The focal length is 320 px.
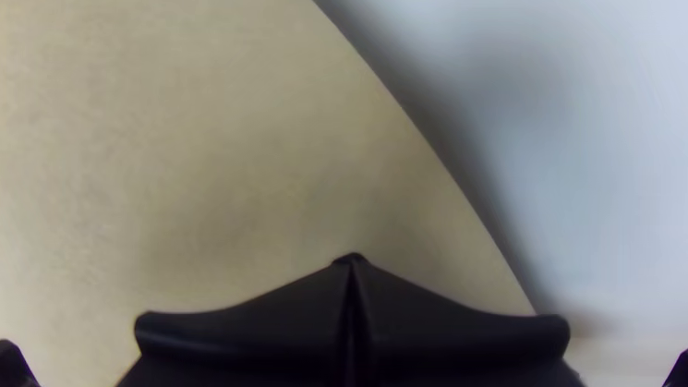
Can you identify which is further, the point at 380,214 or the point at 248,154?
the point at 380,214

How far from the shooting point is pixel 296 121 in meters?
0.14

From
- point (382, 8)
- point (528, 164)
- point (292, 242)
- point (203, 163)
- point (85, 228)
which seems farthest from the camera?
point (528, 164)

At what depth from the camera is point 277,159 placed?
13.6cm

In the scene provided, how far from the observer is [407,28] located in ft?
1.07

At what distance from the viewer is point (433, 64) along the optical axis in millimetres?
353

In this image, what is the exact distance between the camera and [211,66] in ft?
0.39

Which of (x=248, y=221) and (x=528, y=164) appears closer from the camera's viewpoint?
(x=248, y=221)

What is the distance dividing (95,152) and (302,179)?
9.0cm

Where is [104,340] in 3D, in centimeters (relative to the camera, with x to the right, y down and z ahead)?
(-8.6, 5.4, 8.2)

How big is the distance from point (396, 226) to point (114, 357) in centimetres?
15.7

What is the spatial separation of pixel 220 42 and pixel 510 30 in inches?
11.43

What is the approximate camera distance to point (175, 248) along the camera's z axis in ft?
0.34

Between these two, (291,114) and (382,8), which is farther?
(382,8)

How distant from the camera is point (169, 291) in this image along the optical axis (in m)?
0.10

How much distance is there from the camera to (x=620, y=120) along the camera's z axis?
0.26 metres

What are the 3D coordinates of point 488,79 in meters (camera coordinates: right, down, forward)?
(0.170, -0.134, 0.332)

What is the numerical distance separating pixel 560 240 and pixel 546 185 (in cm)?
16.2

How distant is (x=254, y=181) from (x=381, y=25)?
299 millimetres

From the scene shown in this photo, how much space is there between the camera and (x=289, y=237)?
137 mm

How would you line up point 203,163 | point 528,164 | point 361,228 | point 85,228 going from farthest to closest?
1. point 528,164
2. point 361,228
3. point 203,163
4. point 85,228

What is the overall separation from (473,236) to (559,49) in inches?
8.68

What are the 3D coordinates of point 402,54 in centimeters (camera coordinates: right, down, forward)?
(7.1, -17.0, 36.2)
